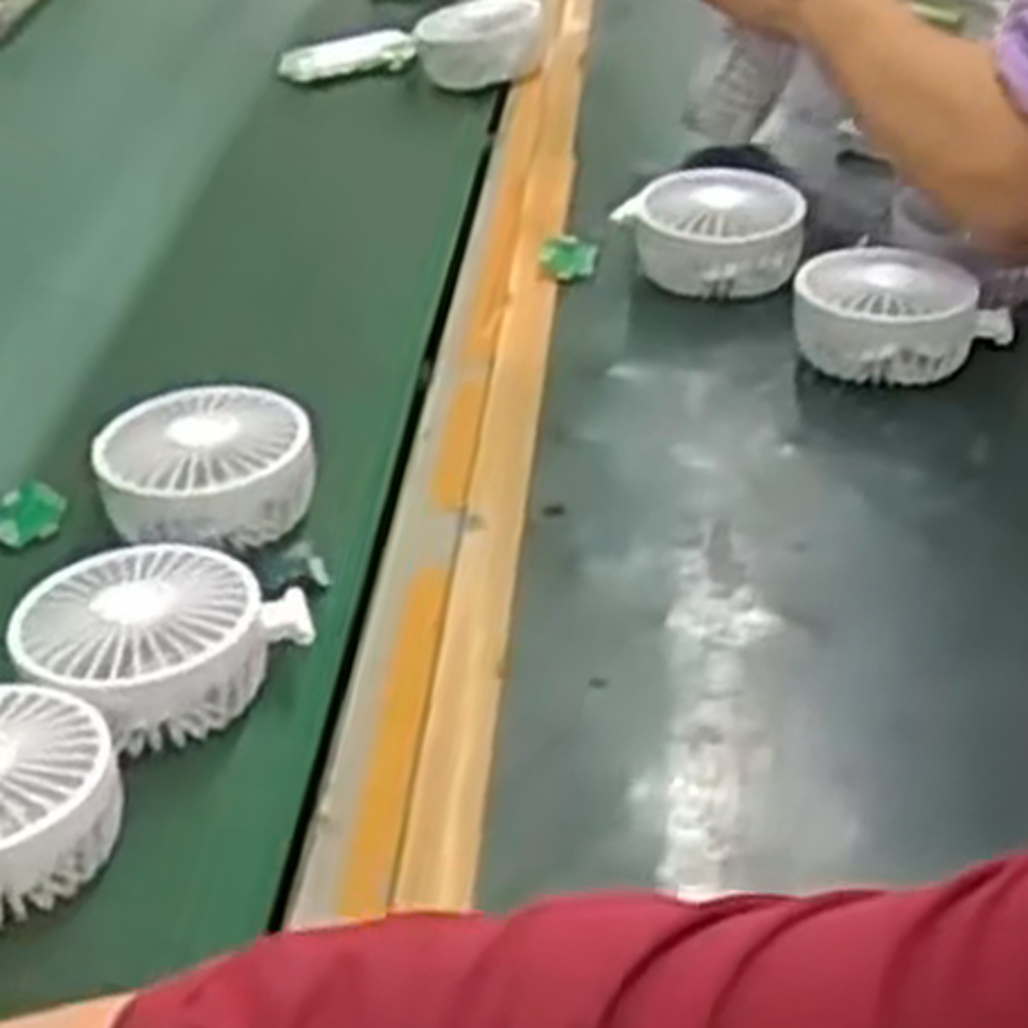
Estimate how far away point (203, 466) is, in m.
0.741
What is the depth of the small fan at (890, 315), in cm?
87.7
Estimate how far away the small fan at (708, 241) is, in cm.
95.1
